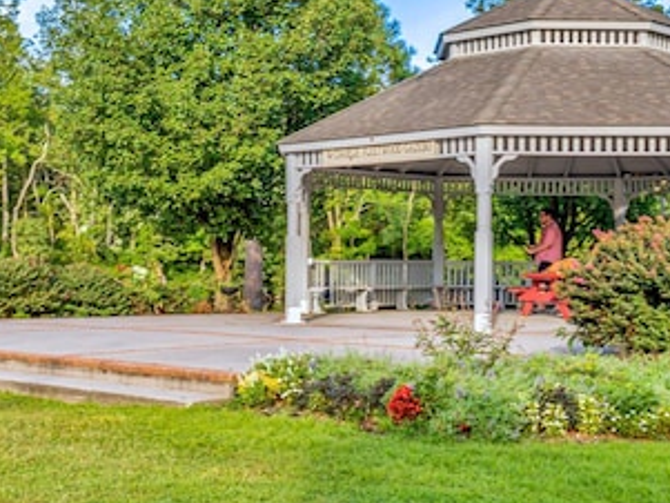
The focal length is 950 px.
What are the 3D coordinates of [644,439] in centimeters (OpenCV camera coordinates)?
(213, 129, 638)

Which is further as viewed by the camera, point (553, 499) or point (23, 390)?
point (23, 390)

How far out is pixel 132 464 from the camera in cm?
571

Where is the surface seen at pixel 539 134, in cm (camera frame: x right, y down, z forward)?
(264, -150, 1210)

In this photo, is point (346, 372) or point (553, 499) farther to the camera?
point (346, 372)

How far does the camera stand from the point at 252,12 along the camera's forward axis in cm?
1776

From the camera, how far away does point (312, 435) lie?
6.46 m

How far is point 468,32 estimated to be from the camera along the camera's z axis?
16.3m

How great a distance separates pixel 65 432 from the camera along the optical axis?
265 inches

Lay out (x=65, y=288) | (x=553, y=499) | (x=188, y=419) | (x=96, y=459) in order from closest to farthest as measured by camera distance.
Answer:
1. (x=553, y=499)
2. (x=96, y=459)
3. (x=188, y=419)
4. (x=65, y=288)

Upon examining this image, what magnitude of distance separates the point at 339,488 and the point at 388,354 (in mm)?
3435

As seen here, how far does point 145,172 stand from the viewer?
17447mm

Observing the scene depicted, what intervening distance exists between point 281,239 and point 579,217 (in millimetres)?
6379

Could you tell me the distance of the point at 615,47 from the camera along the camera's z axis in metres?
15.4

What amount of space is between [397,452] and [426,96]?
955 cm

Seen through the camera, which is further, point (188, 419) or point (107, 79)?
point (107, 79)

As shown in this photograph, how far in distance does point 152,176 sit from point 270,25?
356 cm

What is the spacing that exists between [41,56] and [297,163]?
23653mm

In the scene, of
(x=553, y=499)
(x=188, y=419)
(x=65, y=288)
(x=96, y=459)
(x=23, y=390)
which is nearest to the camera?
(x=553, y=499)

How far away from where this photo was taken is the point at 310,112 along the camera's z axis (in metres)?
18.0

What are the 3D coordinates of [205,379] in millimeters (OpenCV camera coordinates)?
(-1083, 1082, 8043)

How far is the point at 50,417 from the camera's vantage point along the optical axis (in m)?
7.38

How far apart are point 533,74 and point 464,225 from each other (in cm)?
1126
